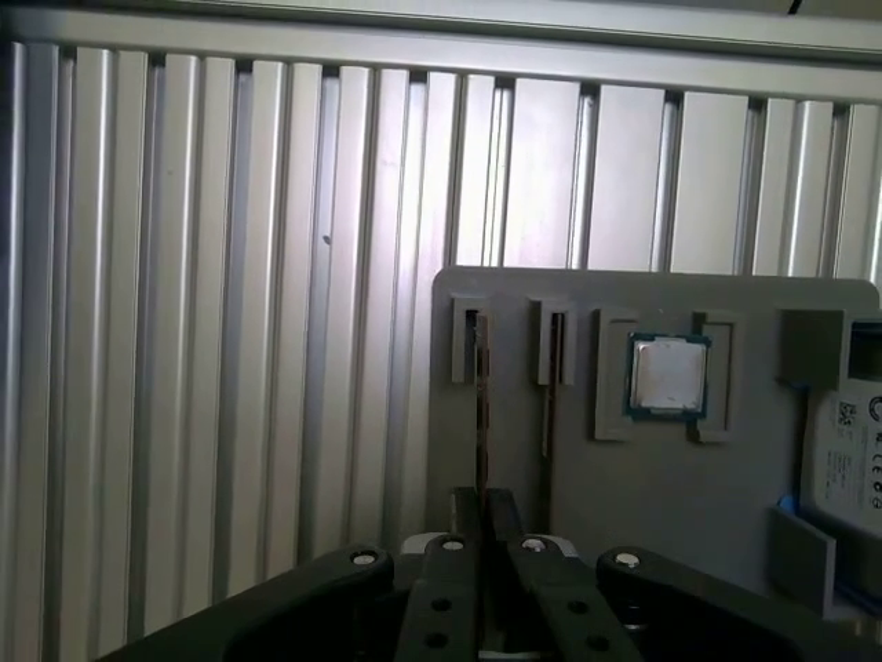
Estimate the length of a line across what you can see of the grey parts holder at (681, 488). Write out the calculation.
Real span ≈ 16.9 cm
Edge pixels: (430, 423), (798, 435)
Apparent span = √((798 - 430)² + (435 - 423)²) = 368 px
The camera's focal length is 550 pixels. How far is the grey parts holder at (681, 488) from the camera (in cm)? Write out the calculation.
Distance = focal length · real span / apparent span = 550 · 16.9 / 368 = 25.3 cm
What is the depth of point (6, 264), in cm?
24.5
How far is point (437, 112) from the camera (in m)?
0.246
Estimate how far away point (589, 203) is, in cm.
24.9
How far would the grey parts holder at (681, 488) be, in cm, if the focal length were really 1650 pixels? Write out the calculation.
Distance = focal length · real span / apparent span = 1650 · 16.9 / 368 = 75.8 cm
